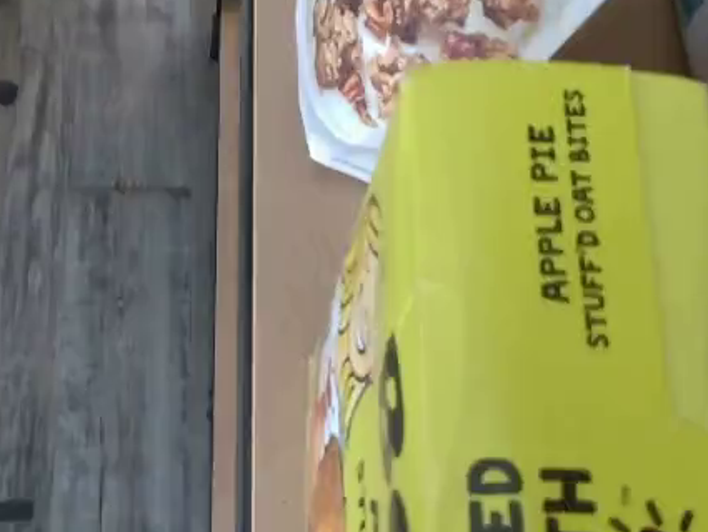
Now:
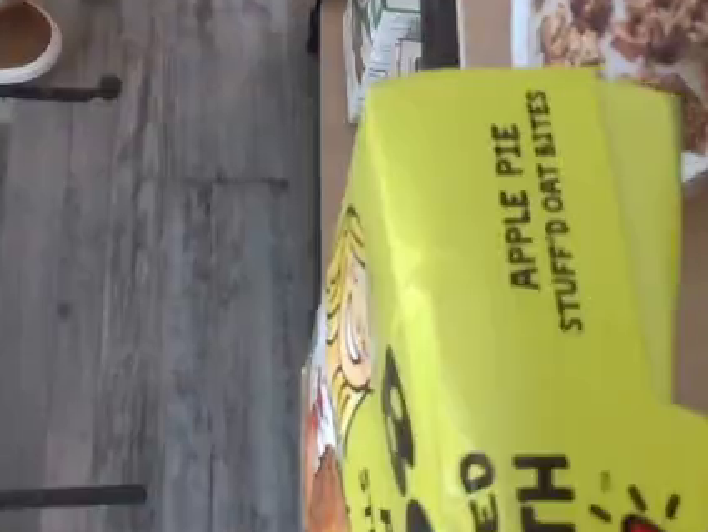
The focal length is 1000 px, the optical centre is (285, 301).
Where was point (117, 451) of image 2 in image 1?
[4, 465]
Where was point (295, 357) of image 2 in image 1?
[192, 367]
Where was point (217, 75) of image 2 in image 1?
[118, 82]
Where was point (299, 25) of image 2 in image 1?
[202, 33]
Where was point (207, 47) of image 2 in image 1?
[108, 54]
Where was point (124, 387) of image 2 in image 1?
[13, 400]
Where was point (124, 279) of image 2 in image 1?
[16, 288]
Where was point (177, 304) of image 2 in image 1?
[71, 314]
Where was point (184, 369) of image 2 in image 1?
[76, 380]
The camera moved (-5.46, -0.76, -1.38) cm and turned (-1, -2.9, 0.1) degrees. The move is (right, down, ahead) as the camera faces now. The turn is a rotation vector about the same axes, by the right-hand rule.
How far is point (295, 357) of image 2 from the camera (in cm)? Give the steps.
In image 1: (192, 367)
Lens distortion: small
Corrected for the turn = (192, 367) rotated by (1, 2.9, -0.1) degrees = (243, 349)
Shift in x = 243 - 295 = -52 px
Pixels from centre = 243 - 285 = -42 px
Depth = (focal length · move right - pixels from centre · move ahead) / shift = (1000 · (-5.46) - (-42) · (-1.38)) / (-52) = (-5460 - 57.96) / (-52) = -5517.96 / (-52) = 106.1 cm
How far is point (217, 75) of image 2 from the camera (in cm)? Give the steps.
In image 1: (118, 82)
Lens distortion: small
Corrected for the turn = (118, 82) rotated by (1, 2.9, -0.1) degrees = (169, 66)
Shift in x = 169 - 217 = -48 px
Pixels from centre = 169 - 285 = -116 px
Depth = (focal length · move right - pixels from centre · move ahead) / shift = (1000 · (-5.46) - (-116) · (-1.38)) / (-48) = (-5460 - 160.08) / (-48) = -5620.08 / (-48) = 117.1 cm
